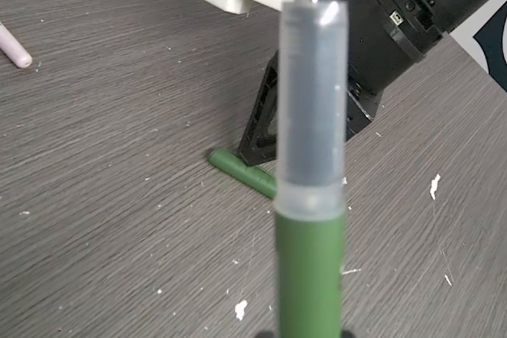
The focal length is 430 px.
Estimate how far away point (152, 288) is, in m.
0.244
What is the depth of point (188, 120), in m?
0.326
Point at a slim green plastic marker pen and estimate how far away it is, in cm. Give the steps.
Pixel: (321, 99)
Opposite edges: (274, 204), (344, 205)
Span in pixels = sqrt((344 - 274)^2 + (205 - 204)^2) = 70 px
Real span ≈ 1.0 cm
Distance from the camera = focal length * real span / span in pixels = 430 * 1.0 / 70 = 6.1 cm
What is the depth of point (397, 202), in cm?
38.4
